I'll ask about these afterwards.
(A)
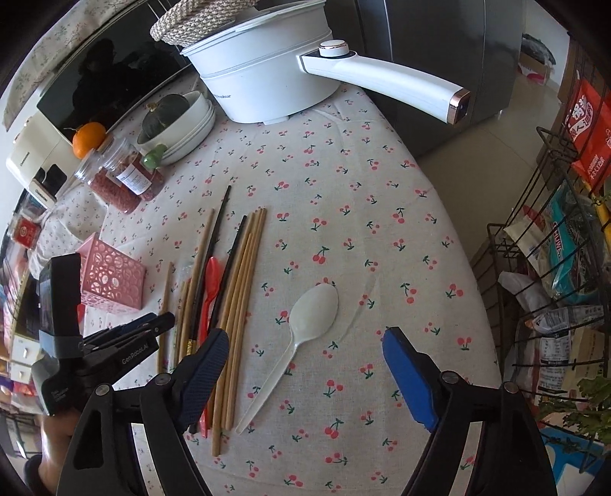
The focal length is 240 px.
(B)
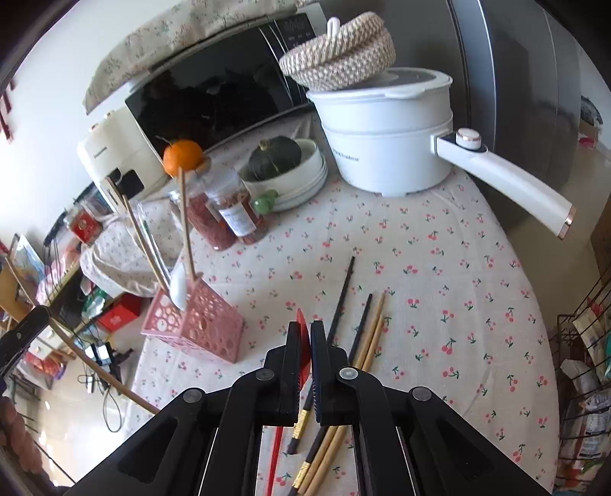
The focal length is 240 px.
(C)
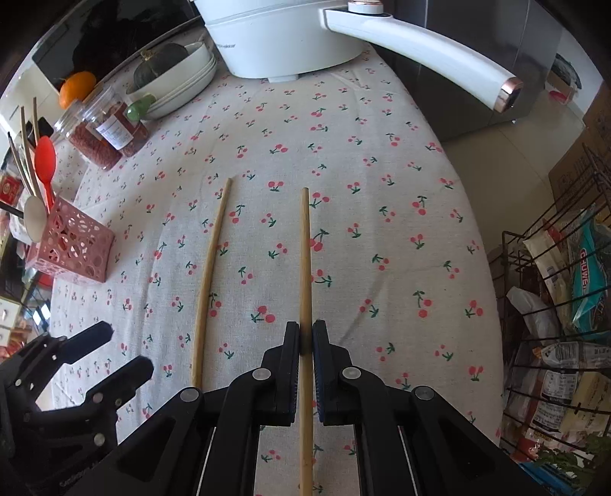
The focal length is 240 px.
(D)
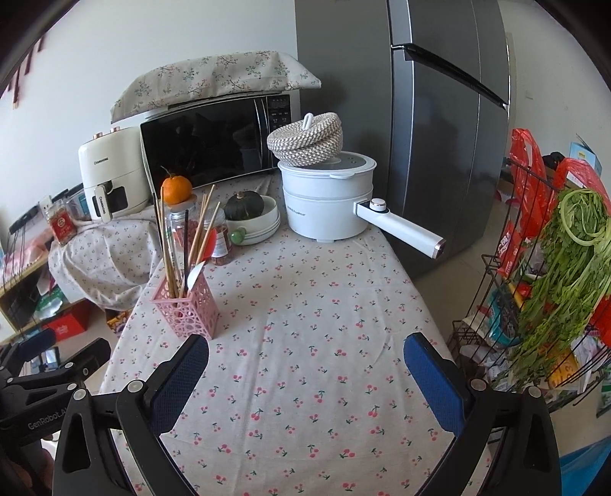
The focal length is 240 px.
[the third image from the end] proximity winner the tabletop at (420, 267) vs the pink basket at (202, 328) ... The pink basket
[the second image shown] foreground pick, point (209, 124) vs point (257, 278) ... Point (257, 278)
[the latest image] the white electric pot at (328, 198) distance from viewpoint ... 48 centimetres
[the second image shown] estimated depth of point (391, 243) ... 30 centimetres
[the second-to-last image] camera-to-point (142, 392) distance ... 15 centimetres
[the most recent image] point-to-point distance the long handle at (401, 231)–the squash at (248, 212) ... 35 centimetres
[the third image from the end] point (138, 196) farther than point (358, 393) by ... 45 centimetres
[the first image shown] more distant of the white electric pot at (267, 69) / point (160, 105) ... Point (160, 105)
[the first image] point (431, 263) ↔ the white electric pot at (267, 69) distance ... 30 centimetres
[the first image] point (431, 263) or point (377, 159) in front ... Point (431, 263)
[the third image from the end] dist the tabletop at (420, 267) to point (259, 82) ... 49 centimetres
